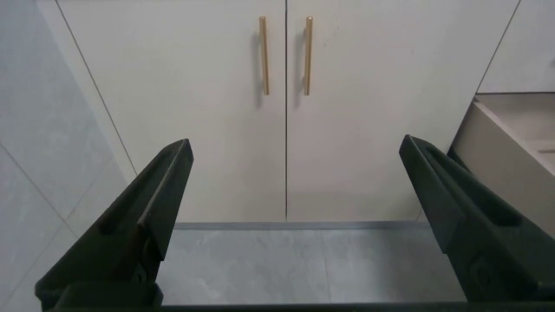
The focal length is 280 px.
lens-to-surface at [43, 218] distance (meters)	0.512
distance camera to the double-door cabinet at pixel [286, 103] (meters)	0.632
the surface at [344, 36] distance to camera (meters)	0.535
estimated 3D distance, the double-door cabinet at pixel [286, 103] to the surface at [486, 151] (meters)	0.441
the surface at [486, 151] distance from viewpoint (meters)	0.592
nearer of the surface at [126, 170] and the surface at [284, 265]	surface at [126, 170]
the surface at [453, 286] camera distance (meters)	0.839
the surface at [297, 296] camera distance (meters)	0.834
